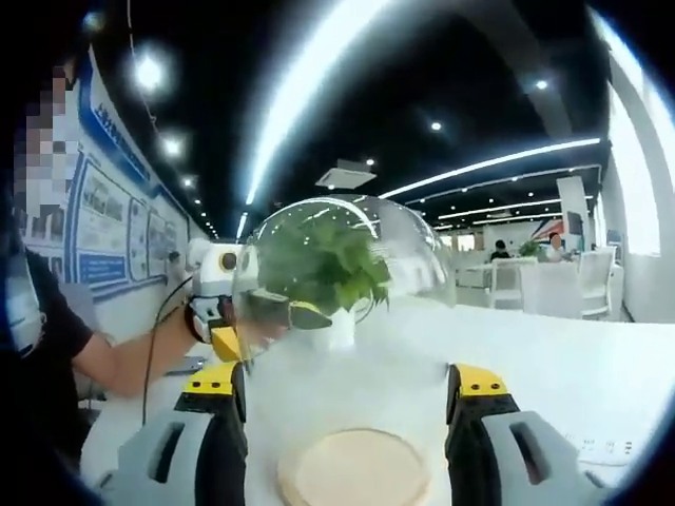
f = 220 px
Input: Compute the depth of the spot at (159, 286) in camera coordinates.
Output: That's 2.90 metres.
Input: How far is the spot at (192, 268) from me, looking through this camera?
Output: The spot at (192, 268) sits about 0.24 metres away.
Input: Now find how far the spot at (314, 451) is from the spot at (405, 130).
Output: It comes to 3.37 metres.
